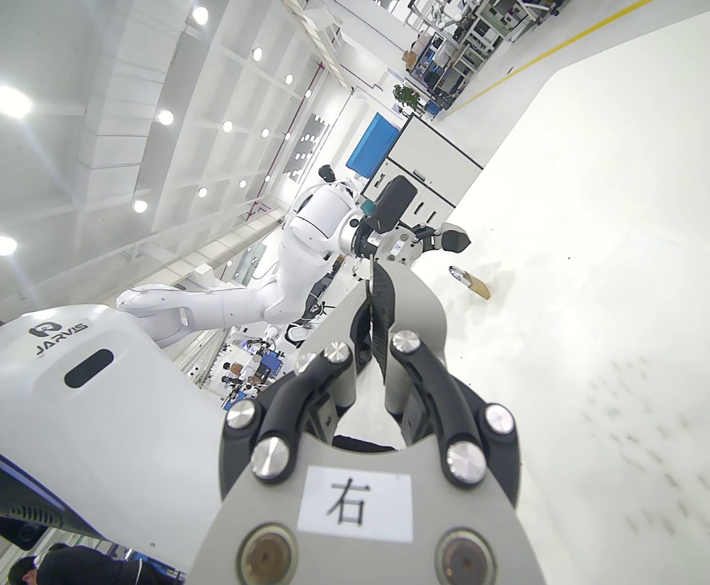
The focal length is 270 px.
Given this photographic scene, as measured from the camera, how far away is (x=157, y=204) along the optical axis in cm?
411.6

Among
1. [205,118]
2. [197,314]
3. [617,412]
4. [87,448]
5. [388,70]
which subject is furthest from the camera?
[388,70]

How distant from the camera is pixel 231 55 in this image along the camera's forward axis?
3.746 metres

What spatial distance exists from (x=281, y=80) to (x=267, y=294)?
6.237 m

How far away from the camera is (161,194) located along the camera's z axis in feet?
13.391

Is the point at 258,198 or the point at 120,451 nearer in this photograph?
the point at 120,451

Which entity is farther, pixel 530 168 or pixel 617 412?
pixel 530 168

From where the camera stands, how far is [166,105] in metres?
3.317

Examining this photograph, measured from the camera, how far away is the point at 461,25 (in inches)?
175.53

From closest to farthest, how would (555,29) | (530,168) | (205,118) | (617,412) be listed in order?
1. (617,412)
2. (530,168)
3. (555,29)
4. (205,118)

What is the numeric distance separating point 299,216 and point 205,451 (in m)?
0.390

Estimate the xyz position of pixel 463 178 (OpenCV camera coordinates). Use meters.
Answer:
(0.878, -0.850, 2.226)

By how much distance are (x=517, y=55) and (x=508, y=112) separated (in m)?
1.720

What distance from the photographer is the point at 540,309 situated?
0.279 metres

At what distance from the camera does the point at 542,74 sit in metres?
2.630

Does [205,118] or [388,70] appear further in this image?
[388,70]

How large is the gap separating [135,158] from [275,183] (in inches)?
129.66

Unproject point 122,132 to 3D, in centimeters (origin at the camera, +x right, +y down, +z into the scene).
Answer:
(-288.1, -177.0, 294.9)

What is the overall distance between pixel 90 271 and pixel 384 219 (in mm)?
5161

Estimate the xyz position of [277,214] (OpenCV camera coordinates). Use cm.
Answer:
(-204.9, -161.6, 660.6)

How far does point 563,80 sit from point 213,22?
4657 mm

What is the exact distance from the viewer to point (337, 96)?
20.059ft

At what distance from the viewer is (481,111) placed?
3.934 metres
